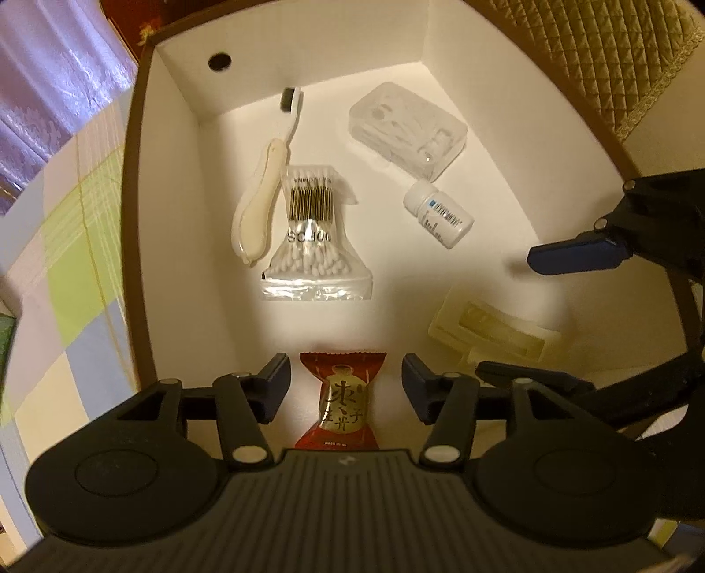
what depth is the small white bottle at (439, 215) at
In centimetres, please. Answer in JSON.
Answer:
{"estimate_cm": 20.7}
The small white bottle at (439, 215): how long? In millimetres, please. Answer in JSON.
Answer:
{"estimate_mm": 49}
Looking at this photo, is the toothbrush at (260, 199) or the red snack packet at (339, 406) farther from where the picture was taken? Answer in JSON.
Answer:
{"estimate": "toothbrush"}
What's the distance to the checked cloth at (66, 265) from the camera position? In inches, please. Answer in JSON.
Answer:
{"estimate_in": 9.6}
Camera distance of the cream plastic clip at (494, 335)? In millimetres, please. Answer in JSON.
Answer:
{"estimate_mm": 182}
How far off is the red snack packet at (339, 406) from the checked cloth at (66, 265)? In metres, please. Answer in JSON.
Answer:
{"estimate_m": 0.301}
